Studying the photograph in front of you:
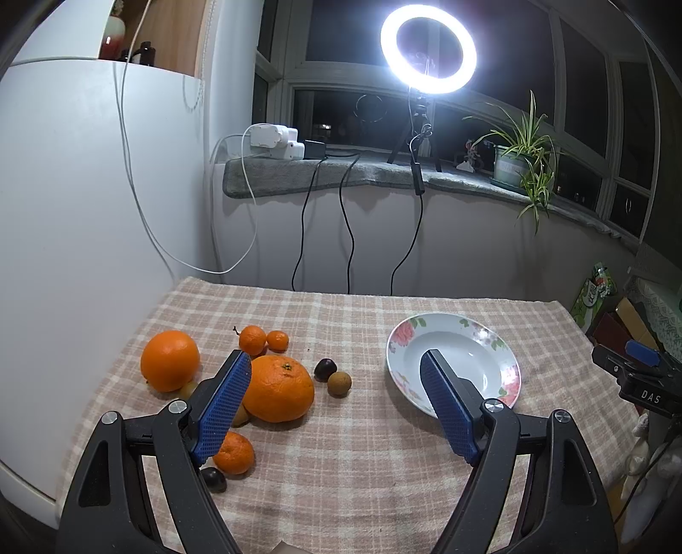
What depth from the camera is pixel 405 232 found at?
0.564m

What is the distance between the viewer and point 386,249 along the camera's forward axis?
58.7 cm

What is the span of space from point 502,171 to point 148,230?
800 mm

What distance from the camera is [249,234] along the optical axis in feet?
1.883

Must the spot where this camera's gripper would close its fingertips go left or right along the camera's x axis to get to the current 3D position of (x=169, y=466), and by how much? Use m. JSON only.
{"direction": "left", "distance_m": 0.042}

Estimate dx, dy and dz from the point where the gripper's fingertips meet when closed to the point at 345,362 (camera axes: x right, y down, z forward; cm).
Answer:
(1.3, 6.2, 17.8)

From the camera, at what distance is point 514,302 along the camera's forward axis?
44.0cm

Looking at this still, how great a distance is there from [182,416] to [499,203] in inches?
26.15

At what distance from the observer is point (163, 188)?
353mm

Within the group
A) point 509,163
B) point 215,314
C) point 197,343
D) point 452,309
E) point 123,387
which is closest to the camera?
point 123,387

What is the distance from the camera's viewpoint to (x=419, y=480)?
0.584 ft

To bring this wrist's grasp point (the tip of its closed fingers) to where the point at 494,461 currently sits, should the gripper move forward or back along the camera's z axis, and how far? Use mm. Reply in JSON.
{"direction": "back", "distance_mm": 85}

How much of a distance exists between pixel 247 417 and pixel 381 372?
162 mm

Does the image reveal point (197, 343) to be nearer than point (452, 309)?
Yes

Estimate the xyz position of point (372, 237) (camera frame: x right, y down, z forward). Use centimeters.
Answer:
(8.3, -10.3, 57.3)

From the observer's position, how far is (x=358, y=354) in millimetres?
321

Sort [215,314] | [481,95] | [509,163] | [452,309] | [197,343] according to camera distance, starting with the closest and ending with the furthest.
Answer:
[197,343] → [215,314] → [452,309] → [509,163] → [481,95]

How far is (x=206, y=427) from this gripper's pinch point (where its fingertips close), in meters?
0.077

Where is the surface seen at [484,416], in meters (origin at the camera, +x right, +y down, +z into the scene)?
(0.047, 0.042, 0.065)

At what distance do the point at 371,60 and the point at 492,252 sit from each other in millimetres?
1043

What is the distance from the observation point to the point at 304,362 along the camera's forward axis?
11.97 inches

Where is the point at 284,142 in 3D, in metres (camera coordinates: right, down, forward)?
(-0.104, -0.285, 0.468)

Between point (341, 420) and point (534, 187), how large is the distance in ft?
1.831

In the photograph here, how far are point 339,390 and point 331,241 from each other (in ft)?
1.258

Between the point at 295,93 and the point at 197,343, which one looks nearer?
the point at 197,343

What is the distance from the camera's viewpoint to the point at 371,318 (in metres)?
0.385

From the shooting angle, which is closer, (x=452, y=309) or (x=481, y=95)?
(x=452, y=309)
